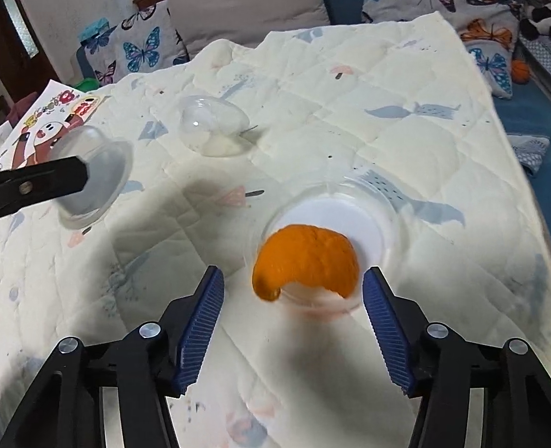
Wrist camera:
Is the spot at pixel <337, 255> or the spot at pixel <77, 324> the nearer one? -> the spot at pixel <337, 255>
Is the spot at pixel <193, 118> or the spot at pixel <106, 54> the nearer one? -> the spot at pixel <193, 118>
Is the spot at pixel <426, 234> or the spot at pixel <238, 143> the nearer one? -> the spot at pixel <426, 234>
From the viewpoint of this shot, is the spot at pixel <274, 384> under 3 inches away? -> no
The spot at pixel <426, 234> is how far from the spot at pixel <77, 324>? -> 10.7 inches
